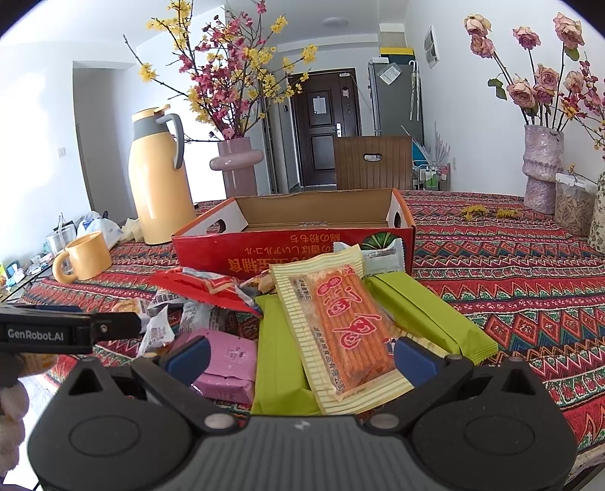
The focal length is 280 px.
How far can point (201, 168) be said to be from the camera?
9.388 feet

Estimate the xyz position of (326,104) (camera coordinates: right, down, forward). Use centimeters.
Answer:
(39.1, -291.3, 421.9)

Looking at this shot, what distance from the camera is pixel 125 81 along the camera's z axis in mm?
2481

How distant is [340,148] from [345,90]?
374.8cm

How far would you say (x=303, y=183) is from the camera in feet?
15.748

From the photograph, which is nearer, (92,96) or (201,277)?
(201,277)

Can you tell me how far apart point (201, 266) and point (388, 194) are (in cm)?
35.2

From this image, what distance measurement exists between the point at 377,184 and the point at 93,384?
4.518ft

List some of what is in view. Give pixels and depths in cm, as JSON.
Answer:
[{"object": "orange cracker-stick packet", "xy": [340, 321], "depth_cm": 21.3}]

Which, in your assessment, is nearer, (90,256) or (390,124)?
(90,256)

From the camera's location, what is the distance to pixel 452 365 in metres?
0.078

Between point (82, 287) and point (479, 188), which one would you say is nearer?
point (82, 287)

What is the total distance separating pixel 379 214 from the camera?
20.30 inches

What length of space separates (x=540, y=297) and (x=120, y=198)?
14.113ft

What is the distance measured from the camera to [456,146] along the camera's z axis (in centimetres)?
162.4

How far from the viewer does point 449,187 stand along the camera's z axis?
1.919m

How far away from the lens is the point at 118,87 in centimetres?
252.2

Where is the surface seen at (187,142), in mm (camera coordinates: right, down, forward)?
(-327, -369, 686)
